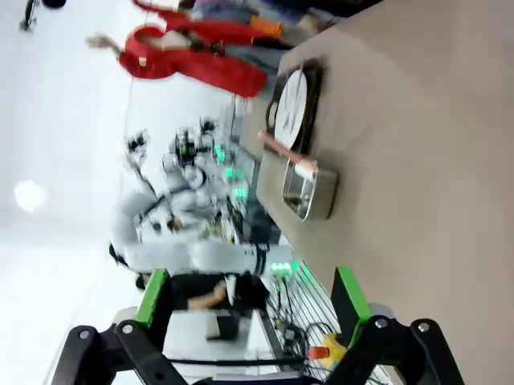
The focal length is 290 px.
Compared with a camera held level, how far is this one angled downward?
14°
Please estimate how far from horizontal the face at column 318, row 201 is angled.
83°
